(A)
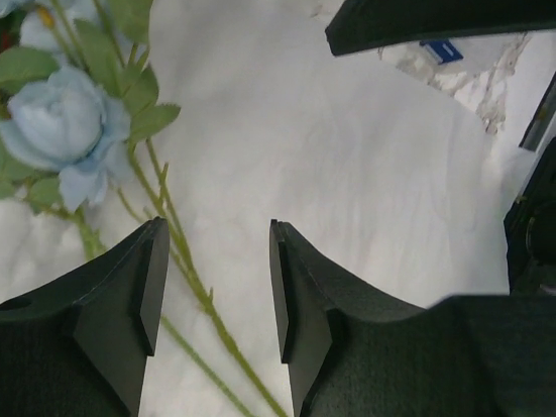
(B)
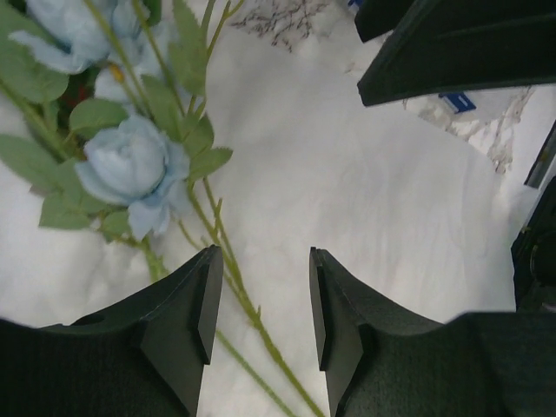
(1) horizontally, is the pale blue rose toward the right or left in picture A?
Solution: left
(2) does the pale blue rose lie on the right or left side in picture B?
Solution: left
